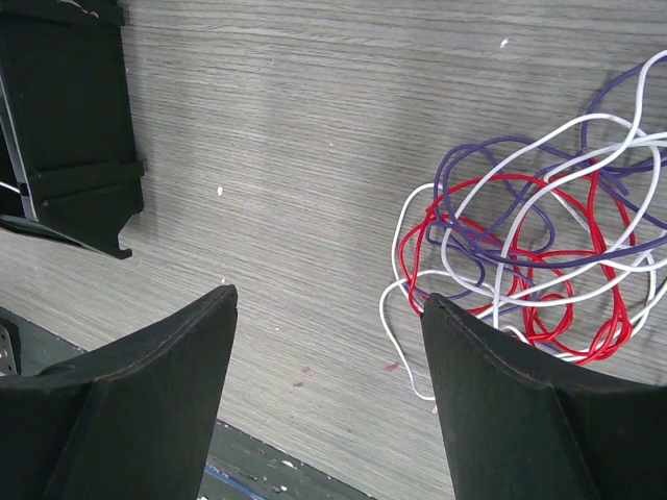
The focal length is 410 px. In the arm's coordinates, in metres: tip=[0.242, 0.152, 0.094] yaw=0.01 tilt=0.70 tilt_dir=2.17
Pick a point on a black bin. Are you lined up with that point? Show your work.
Black bin: at (70, 169)
Where the gripper would land if lowered vertically: (392, 242)
Error right in the image ≈ -0.167 m
Error up in the image ≈ 0.035 m
Image right, in the arm's axes = (cos(yaw), sin(yaw)) = (cos(0.01), sin(0.01)) = (1.000, 0.010)
Image up, in the arm's axes = (-sin(yaw), cos(yaw)) = (-0.010, 1.000)
Move = error right × image right + error up × image up = -0.167 × (1.000, 0.010) + 0.035 × (-0.010, 1.000) = (-0.167, 0.033) m
Target = tip + move = (0.242, 0.152) + (-0.167, 0.033) = (0.075, 0.185) m
Distance to move = √((-0.167)² + 0.033²) = 0.170 m
Lined up (within 0.02 m)? 0.170 ≥ 0.02, so no
